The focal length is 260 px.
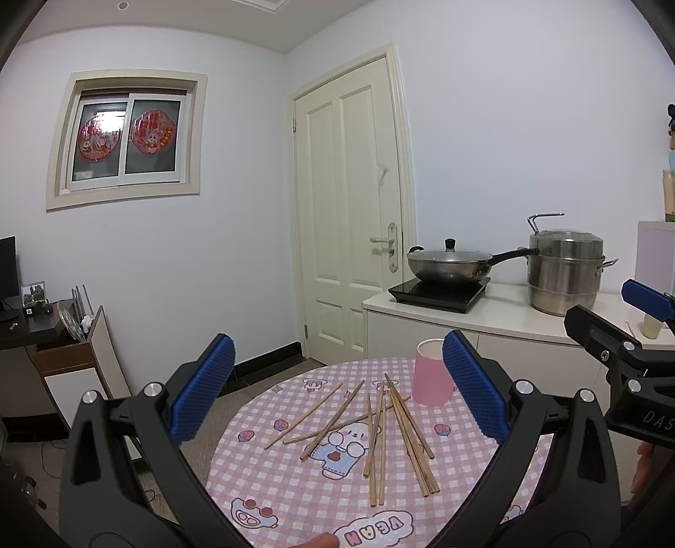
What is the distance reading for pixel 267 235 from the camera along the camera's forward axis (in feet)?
5.861

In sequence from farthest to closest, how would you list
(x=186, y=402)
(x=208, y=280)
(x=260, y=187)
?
(x=260, y=187), (x=208, y=280), (x=186, y=402)

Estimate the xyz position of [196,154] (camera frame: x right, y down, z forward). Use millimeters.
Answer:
(-897, -662, 1365)

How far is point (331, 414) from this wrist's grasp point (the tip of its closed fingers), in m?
0.380

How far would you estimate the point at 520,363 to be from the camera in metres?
0.518

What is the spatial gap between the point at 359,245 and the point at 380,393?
1.084 m

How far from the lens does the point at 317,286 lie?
1796 mm

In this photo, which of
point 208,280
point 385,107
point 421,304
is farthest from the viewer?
point 208,280

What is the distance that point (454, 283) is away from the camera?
2.585 ft

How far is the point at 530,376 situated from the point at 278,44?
2542 millimetres

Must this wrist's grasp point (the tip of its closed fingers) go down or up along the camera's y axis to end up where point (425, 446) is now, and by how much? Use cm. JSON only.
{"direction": "down", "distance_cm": 25.1}

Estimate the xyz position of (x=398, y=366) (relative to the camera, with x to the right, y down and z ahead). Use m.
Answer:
(0.137, 0.251, 0.572)

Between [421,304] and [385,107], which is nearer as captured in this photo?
[421,304]

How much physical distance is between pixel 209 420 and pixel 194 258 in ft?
3.233

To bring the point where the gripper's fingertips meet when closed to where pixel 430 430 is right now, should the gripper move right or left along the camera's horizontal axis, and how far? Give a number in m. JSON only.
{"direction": "right", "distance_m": 0.151}

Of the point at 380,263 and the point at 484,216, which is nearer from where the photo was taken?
the point at 484,216

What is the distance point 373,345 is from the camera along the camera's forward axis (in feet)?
2.807

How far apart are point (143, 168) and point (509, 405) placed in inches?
70.75

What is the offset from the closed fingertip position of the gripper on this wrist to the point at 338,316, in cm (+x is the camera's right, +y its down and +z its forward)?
(-1.0, 33.5, 156.3)

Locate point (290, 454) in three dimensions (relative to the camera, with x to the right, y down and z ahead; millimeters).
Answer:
(-76, 300, 316)

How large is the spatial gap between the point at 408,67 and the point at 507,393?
59.34 inches

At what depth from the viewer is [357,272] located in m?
1.532

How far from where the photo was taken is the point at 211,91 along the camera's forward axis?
1.346m

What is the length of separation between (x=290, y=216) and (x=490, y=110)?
1481 mm

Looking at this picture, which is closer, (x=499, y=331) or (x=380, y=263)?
(x=499, y=331)

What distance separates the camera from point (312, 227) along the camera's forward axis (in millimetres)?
1748

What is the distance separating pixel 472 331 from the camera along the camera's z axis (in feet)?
2.018
